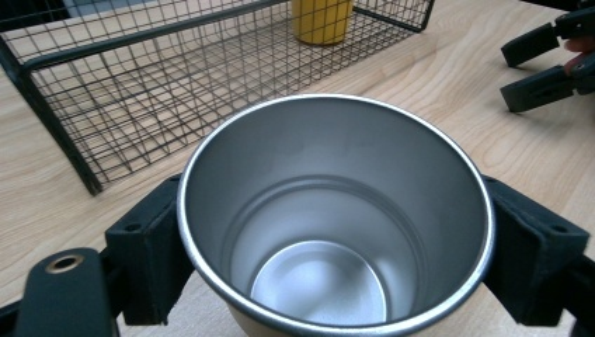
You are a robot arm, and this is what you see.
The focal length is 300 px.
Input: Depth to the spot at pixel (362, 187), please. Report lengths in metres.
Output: 0.107
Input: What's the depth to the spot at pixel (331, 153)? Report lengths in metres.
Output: 0.104
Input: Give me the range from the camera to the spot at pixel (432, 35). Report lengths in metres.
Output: 0.351
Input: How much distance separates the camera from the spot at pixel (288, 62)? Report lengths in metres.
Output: 0.296
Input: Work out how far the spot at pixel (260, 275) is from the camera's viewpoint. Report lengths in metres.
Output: 0.115
